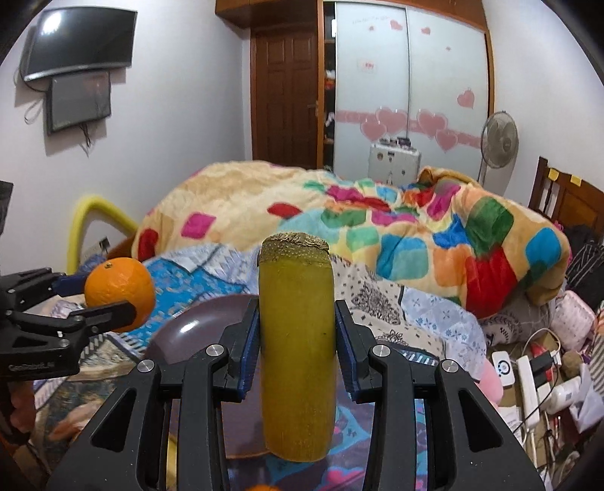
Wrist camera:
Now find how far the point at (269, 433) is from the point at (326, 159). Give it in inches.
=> 81.3
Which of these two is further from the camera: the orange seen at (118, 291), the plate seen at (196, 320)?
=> plate
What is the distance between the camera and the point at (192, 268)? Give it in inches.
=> 17.5
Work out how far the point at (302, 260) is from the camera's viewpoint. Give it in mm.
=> 106
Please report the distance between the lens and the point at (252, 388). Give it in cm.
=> 18.3
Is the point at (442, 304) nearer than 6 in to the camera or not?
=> No
